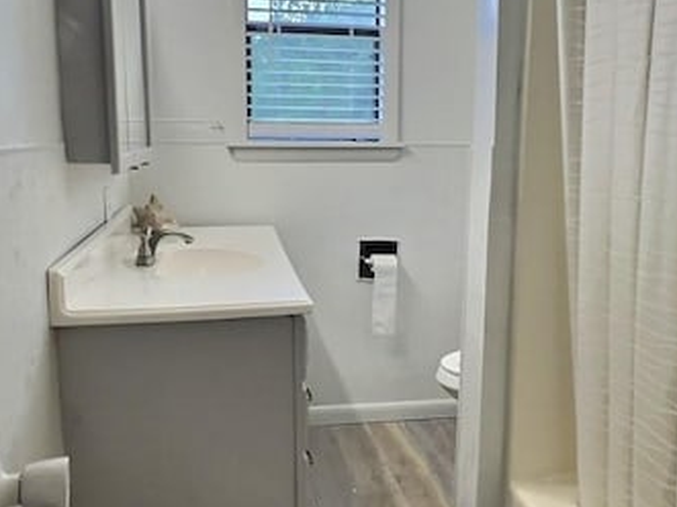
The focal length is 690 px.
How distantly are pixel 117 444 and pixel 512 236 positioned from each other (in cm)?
103

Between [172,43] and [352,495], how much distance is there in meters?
1.80

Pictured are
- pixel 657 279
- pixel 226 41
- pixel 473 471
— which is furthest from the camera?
pixel 226 41

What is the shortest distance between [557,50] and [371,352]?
1718 millimetres

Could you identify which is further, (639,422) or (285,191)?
(285,191)

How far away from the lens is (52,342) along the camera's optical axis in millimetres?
1452

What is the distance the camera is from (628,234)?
125cm

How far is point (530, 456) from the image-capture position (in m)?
1.72

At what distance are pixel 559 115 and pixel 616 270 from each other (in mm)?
491

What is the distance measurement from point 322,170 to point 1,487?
223cm

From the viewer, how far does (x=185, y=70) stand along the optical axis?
2.69 meters

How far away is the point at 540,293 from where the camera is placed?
167 cm

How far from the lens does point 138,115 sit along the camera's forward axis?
2205 mm

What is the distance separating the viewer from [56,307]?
1428 millimetres

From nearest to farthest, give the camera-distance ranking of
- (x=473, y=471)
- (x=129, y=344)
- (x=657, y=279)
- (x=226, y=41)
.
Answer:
(x=657, y=279)
(x=129, y=344)
(x=473, y=471)
(x=226, y=41)

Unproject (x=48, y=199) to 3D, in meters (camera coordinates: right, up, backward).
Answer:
(-0.59, 0.11, -1.44)

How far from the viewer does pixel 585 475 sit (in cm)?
148

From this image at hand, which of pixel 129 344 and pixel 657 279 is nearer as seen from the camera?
pixel 657 279

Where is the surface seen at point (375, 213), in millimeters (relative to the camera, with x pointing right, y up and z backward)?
(159, 168, -2894)

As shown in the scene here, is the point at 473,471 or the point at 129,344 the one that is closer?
the point at 129,344

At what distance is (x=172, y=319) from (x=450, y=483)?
1416 mm

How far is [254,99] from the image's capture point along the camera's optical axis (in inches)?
110

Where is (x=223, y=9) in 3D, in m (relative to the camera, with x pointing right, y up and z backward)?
(-0.44, 0.95, -2.69)
